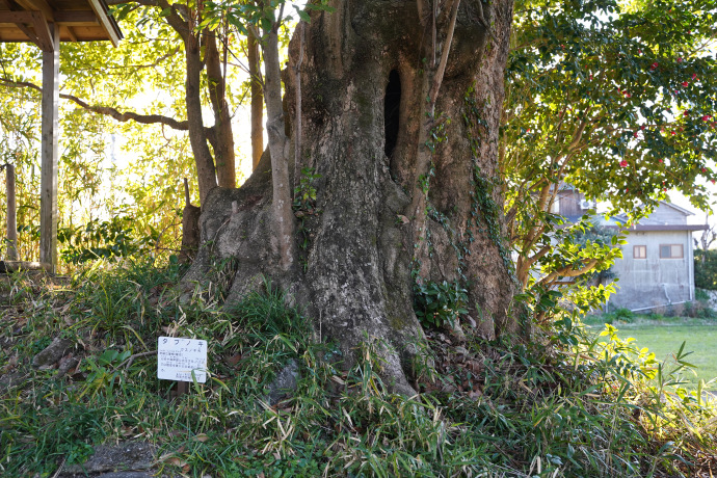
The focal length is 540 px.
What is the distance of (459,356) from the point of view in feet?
13.5

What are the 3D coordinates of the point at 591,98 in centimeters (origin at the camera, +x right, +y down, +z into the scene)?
(282, -170, 659)

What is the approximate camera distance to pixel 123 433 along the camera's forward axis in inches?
117

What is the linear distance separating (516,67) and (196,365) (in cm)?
472

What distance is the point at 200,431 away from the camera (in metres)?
3.05

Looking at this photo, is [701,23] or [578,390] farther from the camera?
[701,23]

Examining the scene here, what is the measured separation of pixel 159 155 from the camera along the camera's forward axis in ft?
28.3

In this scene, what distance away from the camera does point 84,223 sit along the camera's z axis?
7.46m

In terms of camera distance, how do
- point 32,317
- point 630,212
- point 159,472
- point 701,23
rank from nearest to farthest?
point 159,472
point 32,317
point 701,23
point 630,212

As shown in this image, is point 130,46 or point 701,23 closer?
point 701,23

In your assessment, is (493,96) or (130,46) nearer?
(493,96)

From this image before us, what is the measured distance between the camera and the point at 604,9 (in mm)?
5961

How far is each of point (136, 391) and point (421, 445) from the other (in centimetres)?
171

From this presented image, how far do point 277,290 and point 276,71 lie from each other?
1570 millimetres

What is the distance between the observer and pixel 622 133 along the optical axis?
252 inches

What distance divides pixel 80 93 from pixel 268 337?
7.05m

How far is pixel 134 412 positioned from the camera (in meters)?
3.11

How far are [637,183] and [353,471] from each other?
234 inches

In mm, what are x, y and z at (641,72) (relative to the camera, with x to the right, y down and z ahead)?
(3315, -1952, 6379)

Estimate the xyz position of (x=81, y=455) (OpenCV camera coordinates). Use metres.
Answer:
(-1.44, 1.12, 2.82)

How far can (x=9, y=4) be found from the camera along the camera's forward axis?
19.1ft

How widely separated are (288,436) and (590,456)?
5.67 ft

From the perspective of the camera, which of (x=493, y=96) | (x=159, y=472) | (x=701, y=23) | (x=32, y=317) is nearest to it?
(x=159, y=472)
